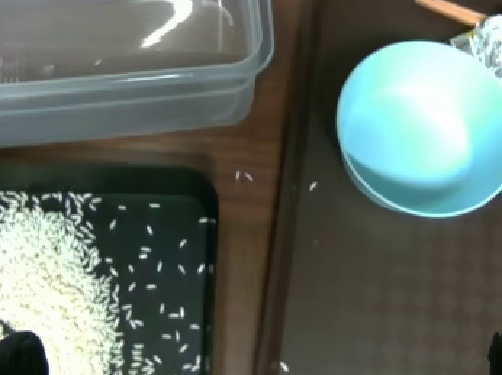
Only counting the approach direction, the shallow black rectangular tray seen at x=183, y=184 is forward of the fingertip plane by 9 in.
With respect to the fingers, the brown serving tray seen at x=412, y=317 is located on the right.
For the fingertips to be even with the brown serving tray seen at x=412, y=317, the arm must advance 7 in.
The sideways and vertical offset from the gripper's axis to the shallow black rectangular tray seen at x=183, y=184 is 2 in left and 3 in down.
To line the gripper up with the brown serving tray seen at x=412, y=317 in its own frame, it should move 4 in right and 6 in down.
